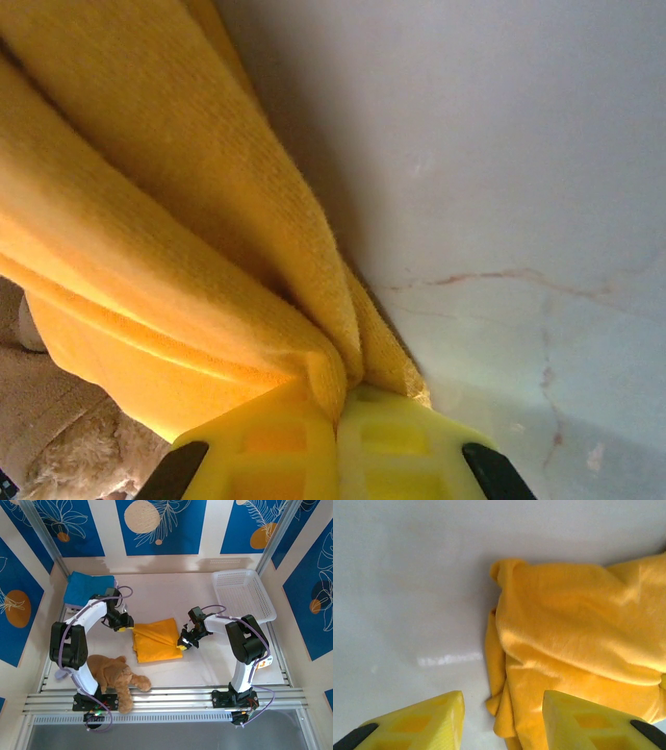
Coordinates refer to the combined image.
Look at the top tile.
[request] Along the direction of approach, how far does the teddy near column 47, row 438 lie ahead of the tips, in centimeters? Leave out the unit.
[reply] 11.0
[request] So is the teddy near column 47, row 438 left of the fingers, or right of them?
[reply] left
